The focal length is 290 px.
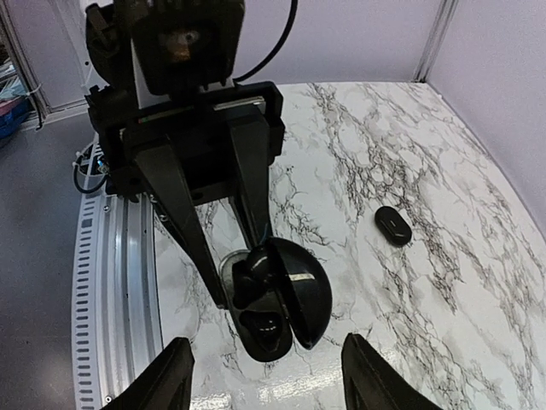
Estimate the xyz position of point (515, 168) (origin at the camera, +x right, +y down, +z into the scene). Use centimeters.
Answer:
(56.3, -7.7, 49.4)

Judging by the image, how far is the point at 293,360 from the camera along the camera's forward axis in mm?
303

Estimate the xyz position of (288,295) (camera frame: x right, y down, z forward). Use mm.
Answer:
(9, 35, 107)

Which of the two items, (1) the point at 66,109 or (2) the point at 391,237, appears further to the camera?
(1) the point at 66,109

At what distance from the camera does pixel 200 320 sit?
32.6cm

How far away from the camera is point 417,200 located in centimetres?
44.8

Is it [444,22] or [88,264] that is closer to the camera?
[88,264]

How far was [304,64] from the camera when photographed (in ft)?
2.17

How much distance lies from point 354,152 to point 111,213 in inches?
16.44

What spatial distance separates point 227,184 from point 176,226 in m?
0.06

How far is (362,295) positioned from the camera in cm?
35.3

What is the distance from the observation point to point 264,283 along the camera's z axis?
0.360ft

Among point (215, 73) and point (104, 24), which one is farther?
point (104, 24)

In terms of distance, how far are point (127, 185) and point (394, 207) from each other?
399mm

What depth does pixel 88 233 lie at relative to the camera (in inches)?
15.13

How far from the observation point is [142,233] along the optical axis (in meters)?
0.39

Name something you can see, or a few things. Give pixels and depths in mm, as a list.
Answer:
- loose earbud (393, 224): 393 mm
- charging case (264, 328): 105 mm
- marble table (461, 291): 354 mm

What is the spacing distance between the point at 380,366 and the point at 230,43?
11.2 centimetres
